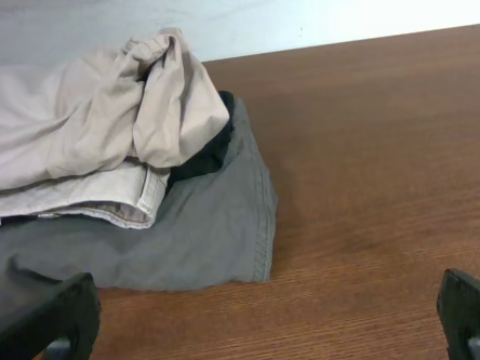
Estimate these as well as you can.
the beige garment at pixel (43, 133) vs the grey garment at pixel (195, 230) closer to fingers	grey garment
